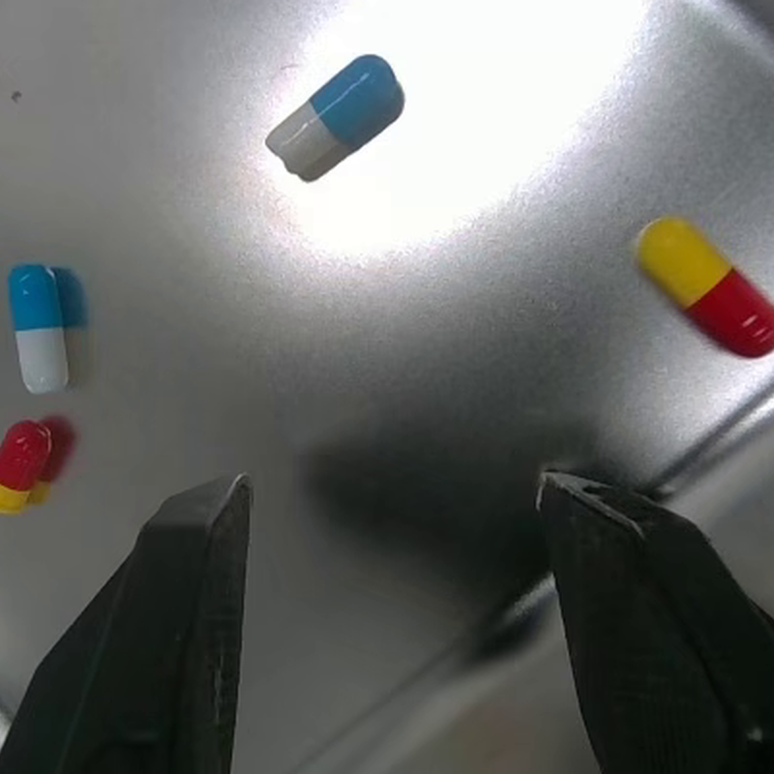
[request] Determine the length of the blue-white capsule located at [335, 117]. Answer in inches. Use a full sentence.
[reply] The actual length of the blue-white capsule located at [335, 117] is close to 0.8 inches.
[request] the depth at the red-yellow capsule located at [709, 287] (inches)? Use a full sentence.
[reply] The z-distance from the camera to the red-yellow capsule located at [709, 287] is 3.6 inches.
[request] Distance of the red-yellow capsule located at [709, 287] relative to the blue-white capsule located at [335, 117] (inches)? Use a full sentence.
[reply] A string stretched from the blue-white capsule located at [335, 117] to the red-yellow capsule located at [709, 287] would measure 2.0 inches.
